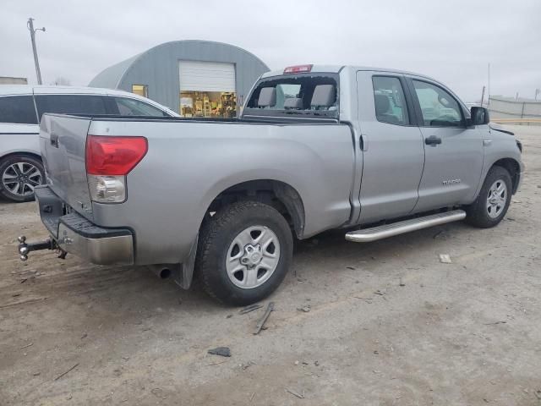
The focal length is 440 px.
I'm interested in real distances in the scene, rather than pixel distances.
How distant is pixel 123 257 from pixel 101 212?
318mm

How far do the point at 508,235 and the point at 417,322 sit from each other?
284 cm

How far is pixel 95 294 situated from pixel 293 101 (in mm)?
2645

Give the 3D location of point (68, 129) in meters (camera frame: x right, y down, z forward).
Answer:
(-1.38, -0.50, 3.03)

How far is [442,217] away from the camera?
15.6 feet

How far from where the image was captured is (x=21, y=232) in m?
5.43

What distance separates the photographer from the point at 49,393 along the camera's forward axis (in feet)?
8.05

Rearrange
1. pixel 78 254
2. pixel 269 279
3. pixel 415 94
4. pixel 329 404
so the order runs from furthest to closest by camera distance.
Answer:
pixel 415 94 > pixel 269 279 > pixel 78 254 > pixel 329 404

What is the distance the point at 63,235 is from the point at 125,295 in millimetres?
870

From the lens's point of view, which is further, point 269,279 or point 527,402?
point 269,279

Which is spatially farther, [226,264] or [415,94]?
[415,94]

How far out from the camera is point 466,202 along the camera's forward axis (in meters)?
5.16

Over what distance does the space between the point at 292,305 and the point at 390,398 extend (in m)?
1.22

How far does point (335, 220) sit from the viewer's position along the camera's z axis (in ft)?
12.7

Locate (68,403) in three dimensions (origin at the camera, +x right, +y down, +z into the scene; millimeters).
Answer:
(-1084, 1075, 2371)

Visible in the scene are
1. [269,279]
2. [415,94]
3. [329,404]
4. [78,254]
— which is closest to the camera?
[329,404]

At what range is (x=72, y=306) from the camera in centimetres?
345

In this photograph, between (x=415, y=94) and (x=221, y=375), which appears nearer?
(x=221, y=375)

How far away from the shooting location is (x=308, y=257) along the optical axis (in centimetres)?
457

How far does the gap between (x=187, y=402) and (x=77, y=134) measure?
1.77 m

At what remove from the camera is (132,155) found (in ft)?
8.80

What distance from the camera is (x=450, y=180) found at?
4777mm

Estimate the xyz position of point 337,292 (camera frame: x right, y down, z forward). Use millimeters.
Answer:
(574, 761, 3781)
